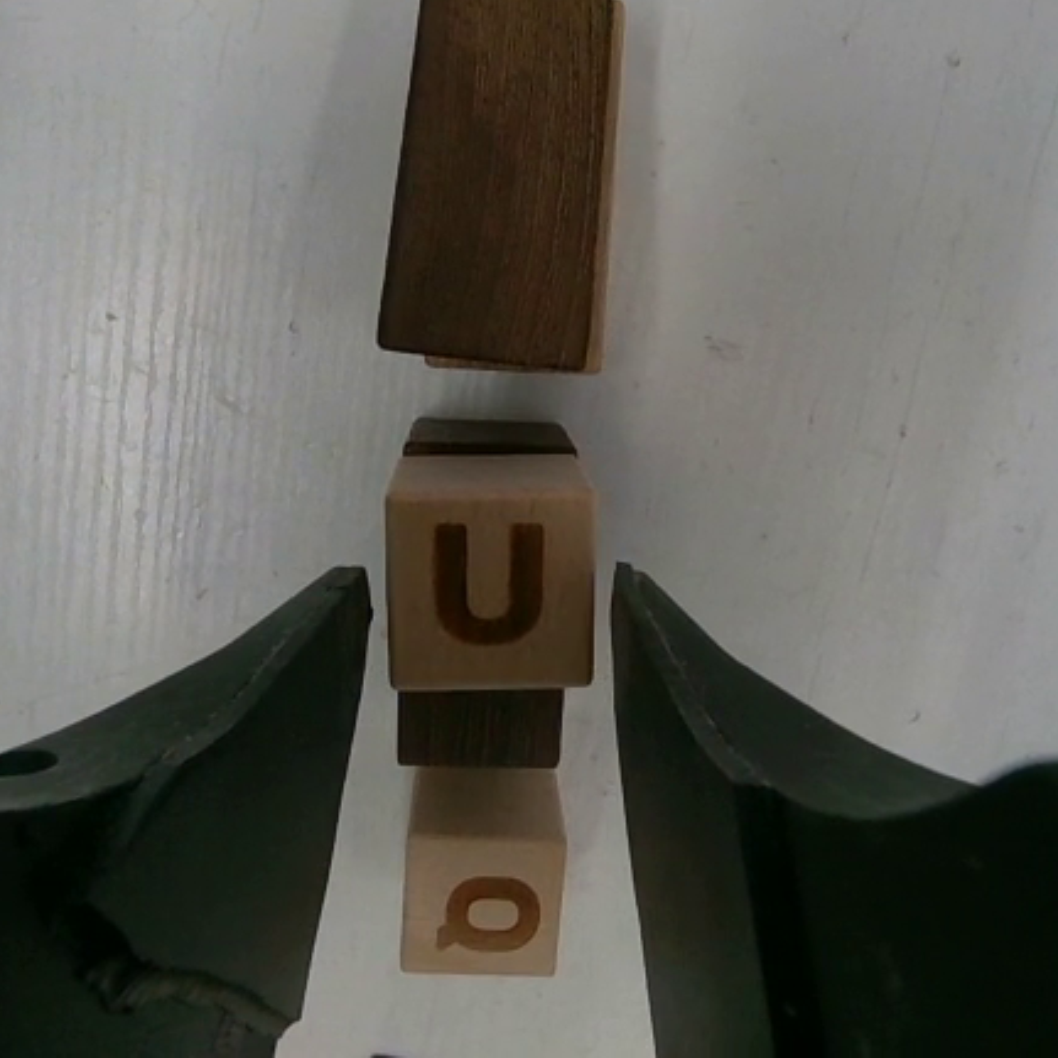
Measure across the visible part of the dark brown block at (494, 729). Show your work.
Actual span ≈ 2.9 cm
Endpoints: (398, 729), (560, 729)
Span in the image = 560 - 398 = 162 px
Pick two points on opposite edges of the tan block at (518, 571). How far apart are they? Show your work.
Actual span ≈ 2.9 cm
Endpoints: (389, 571), (592, 571)
Span in the image = 592 - 389 = 203 px
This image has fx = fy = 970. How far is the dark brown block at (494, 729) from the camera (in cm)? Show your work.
Depth = focal length × actual span / span in the image = 970 × 2.9 / 162 = 17.4 cm
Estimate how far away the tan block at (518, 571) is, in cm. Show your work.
Depth = focal length × actual span / span in the image = 970 × 2.9 / 203 = 13.9 cm
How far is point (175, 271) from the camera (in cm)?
18.3
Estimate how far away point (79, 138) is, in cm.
17.7
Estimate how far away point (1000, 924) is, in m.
0.036
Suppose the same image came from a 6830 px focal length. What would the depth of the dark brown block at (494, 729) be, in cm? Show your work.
Depth = focal length × actual span / span in the image = 6830 × 2.9 / 162 = 122.3 cm
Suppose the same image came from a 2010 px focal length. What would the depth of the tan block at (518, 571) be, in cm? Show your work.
Depth = focal length × actual span / span in the image = 2010 × 2.9 / 203 = 28.7 cm
